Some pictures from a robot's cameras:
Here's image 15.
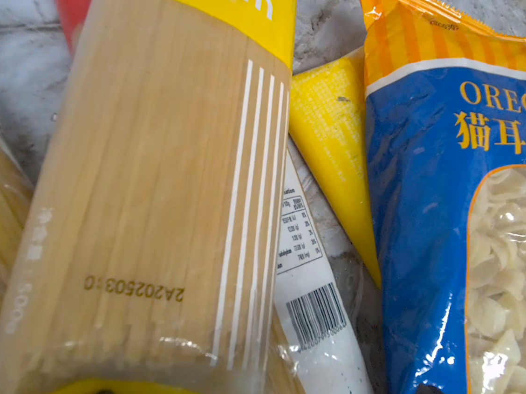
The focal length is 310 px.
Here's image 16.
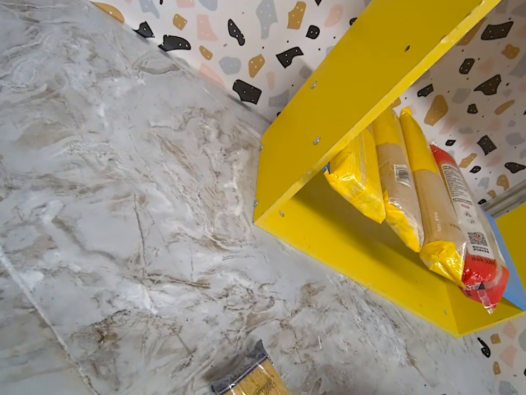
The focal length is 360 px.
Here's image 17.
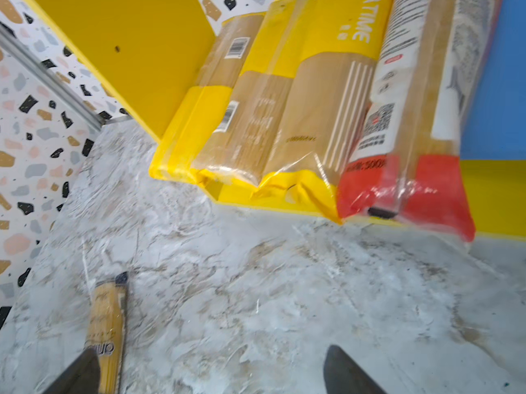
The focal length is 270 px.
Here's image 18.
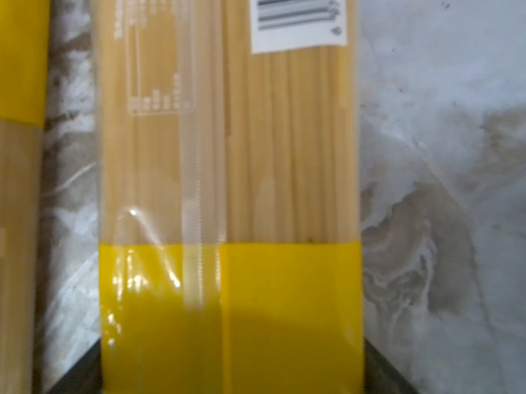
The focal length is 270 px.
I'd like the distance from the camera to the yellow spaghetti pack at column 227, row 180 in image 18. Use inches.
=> 2.7 in
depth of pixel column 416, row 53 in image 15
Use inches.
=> 6.2 in
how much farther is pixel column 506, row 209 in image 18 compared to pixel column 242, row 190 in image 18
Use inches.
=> 1.5 in
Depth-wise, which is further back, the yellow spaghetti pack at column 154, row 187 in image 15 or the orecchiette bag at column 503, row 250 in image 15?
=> The orecchiette bag
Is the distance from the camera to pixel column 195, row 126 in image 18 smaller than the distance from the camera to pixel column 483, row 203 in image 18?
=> Yes
